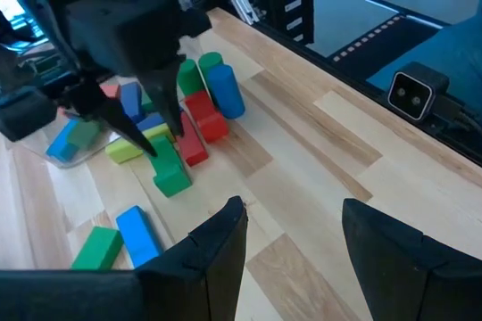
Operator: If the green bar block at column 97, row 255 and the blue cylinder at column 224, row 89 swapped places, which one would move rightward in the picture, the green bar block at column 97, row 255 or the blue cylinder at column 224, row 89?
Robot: the green bar block
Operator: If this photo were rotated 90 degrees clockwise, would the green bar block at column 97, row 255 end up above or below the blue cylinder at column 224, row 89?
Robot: above
